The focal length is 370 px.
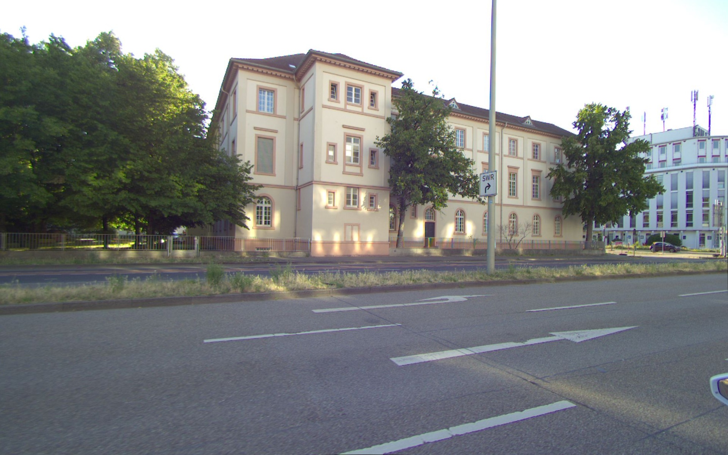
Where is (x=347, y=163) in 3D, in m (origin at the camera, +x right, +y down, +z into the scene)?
(-1.30, -4.42, 25.83)

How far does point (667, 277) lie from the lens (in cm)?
1370

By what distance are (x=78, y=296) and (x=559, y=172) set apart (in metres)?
41.2

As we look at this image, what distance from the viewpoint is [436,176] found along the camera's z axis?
2675 centimetres

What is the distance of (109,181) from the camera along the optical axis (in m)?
18.4

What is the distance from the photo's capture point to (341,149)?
83.9 feet

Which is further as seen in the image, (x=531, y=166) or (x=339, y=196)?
(x=531, y=166)

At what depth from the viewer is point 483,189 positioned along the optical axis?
12.2 meters

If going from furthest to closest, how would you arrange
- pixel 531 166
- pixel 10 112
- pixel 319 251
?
pixel 531 166
pixel 319 251
pixel 10 112

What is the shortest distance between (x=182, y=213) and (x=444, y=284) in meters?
20.1

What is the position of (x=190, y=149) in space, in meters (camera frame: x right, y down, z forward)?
(-10.32, -4.52, 21.79)

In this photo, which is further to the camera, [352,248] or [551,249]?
[551,249]

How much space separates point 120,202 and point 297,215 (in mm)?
11203

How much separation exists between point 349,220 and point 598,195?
25.3 meters

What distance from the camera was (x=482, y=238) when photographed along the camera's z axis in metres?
37.0

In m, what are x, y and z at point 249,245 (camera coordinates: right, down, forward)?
(-8.28, 1.01, 26.34)

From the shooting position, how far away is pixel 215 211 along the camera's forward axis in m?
22.5

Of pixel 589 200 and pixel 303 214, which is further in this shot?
pixel 589 200

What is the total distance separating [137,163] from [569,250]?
36.5 metres

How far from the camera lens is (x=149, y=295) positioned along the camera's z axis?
7061 mm

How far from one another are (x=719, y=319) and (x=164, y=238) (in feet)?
90.8

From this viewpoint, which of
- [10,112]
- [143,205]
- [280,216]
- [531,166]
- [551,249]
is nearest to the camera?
[10,112]

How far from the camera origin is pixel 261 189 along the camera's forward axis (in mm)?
26738
